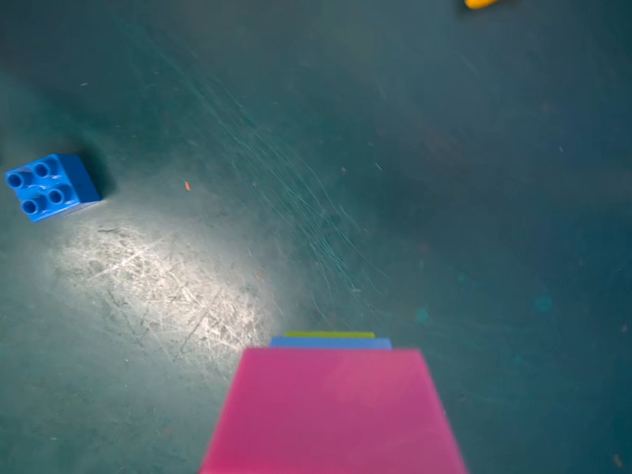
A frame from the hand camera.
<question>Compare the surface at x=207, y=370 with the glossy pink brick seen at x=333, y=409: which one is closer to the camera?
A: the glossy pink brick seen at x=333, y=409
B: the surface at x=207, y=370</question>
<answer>A</answer>
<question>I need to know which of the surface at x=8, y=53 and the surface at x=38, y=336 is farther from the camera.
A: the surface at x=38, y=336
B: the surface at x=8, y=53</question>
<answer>A</answer>
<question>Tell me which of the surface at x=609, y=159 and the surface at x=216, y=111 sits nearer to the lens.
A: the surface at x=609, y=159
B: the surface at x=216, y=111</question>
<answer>B</answer>
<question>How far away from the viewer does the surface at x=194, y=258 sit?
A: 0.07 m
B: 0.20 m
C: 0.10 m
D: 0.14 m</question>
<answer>B</answer>
